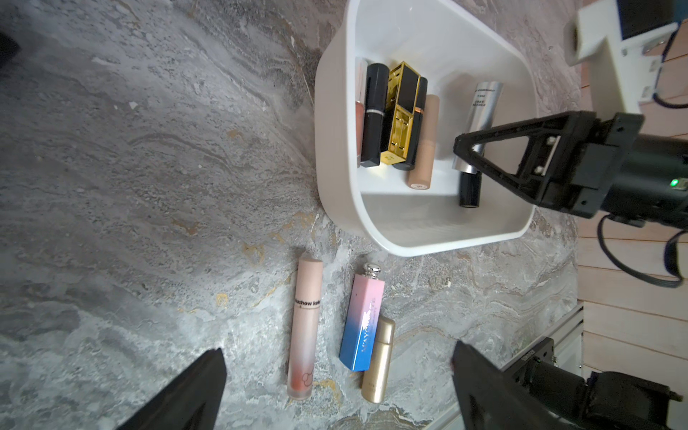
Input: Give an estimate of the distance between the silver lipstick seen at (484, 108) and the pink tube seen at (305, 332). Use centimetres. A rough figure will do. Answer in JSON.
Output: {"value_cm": 25}
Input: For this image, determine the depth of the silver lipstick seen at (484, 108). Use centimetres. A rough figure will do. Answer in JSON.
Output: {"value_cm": 23}
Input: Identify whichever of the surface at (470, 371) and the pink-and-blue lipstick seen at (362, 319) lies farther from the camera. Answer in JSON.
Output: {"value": "pink-and-blue lipstick seen at (362, 319)"}
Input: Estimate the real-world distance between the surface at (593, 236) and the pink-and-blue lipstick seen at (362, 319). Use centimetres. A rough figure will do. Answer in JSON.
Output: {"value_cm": 65}
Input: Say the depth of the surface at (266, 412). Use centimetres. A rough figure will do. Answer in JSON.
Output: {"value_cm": 17}
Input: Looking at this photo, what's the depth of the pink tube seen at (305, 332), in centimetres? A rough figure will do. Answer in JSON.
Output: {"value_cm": 17}
